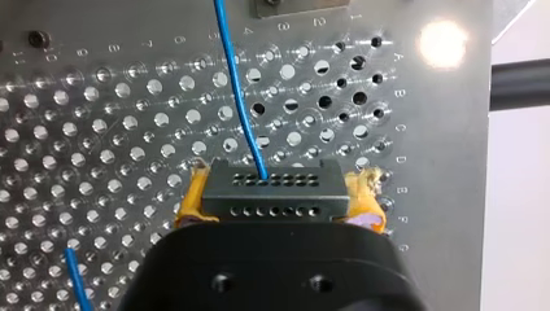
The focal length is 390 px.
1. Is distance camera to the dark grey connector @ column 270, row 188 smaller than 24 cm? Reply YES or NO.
YES.
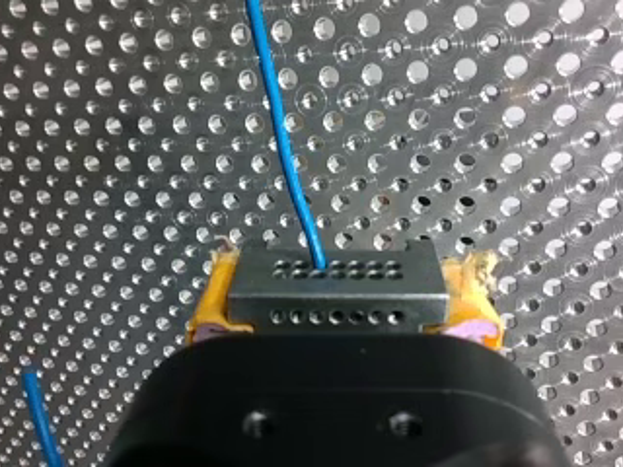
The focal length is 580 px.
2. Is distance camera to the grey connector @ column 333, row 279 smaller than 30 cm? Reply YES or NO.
YES.
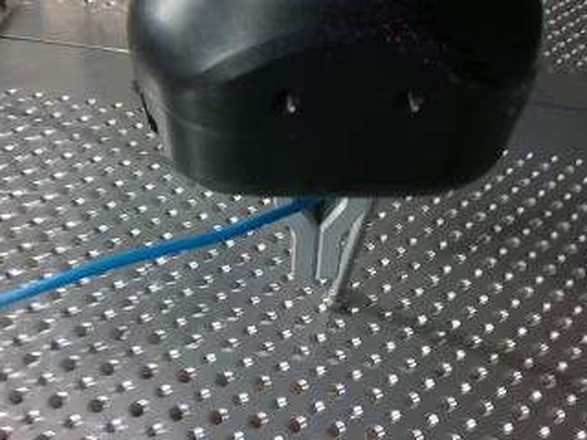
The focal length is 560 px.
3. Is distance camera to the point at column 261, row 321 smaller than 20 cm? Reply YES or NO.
NO.
